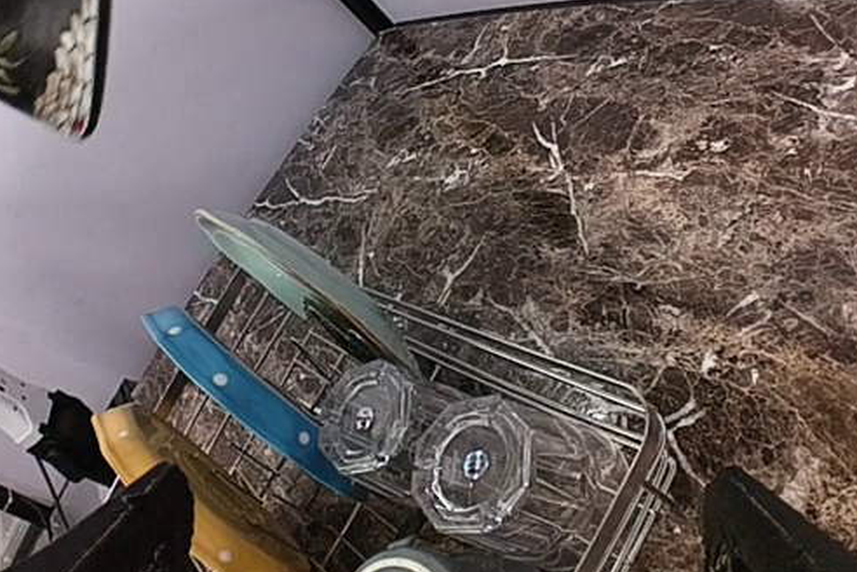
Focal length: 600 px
Homework: in the wrist camera image, how far above or below the gripper axis is the yellow plate at (241, 539)? [m] Answer in a sentence.
The yellow plate at (241, 539) is 0.212 m down.
From the jaws, how far left or right is the yellow plate at (241, 539)? [m] Reply in plain English.
0.119 m to the left to line up with the yellow plate at (241, 539).
From where this photo was taken, how far away is the yellow plate at (241, 539)? [m] Answer in a sentence.
I'd estimate 0.293 m.
